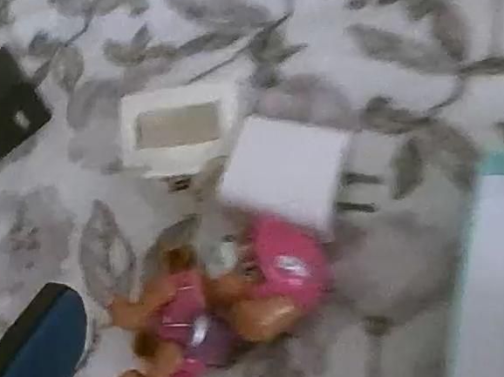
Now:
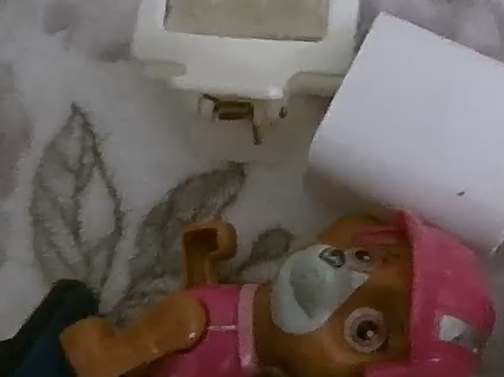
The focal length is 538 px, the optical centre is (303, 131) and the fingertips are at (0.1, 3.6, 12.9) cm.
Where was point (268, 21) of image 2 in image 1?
[191, 133]
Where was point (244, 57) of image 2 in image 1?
[179, 156]
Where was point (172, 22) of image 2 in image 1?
[141, 143]
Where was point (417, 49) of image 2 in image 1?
[265, 132]
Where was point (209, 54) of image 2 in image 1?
[161, 158]
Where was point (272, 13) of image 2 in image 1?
[193, 128]
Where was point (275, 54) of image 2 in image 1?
[195, 151]
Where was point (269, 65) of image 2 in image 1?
[194, 158]
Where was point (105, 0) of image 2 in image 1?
[102, 136]
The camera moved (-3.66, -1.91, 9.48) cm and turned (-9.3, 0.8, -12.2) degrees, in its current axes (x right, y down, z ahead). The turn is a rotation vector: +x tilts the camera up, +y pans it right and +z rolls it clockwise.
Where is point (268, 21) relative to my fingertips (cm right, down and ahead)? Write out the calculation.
In image 1: (191, 133)
Lens distortion: small
Corrected for the turn = (191, 133) rotated by (9.3, -0.8, 12.2) degrees = (193, 20)
Shift in x = 193 - 268 = -75 px
Pixels from centre = 193 - 303 = -110 px
Depth = (focal length * move right - pixels from centre * move ahead) / shift = (538 * (-3.66) - (-110) * 9.48) / (-75) = (-1969.08 - (-1042.8)) / (-75) = -926.28 / (-75) = 12.4 cm
Right of the camera = (x - centre x) * depth / focal length = (268 - 303) * 12.4 / 538 = -0.8 cm
Down from the camera = (y - centre y) * depth / focal length = (21 - 131) * 12.4 / 538 = -2.5 cm
From the fingertips = (right, down, depth) - fingertips = (-0.8, -2.5, 12.4) - (0.1, 3.6, 12.9) = (-0.9, -6.1, -0.5) cm
Between the fingers? no
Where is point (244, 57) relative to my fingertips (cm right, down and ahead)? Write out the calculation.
In image 1: (179, 156)
Lens distortion: too large to triangulate
Depth by eye ≈ 11.3 cm
Right of the camera = (x - centre x) * depth / focal length = (244 - 303) * 11.3 / 538 = -1.2 cm
Down from the camera = (y - centre y) * depth / focal length = (57 - 131) * 11.3 / 538 = -1.6 cm
From the fingertips = (right, down, depth) - fingertips = (-1.2, -1.6, 11.3) - (0.1, 3.6, 12.9) = (-1.3, -5.2, -1.6) cm
Between the fingers? no
